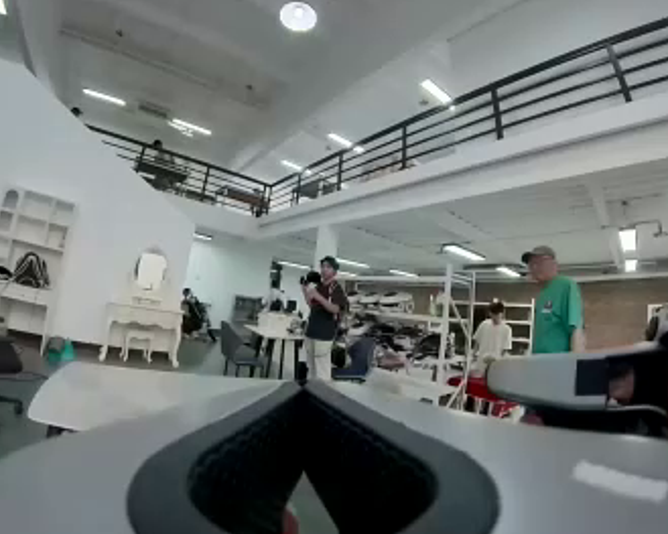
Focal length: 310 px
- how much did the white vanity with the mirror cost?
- can't tell from the photo
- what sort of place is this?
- a big indoor workspace with an upper level
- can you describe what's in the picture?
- a wide view across a pale tabletop into a bright two-level room, with a few people standing around, a white vanity with a mirror, and shelves full of stuff, plus dark gripper jaws up close.
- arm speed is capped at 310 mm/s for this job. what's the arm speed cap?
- 310 mm/s
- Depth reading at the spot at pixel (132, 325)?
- Approximately 11.4 ft.
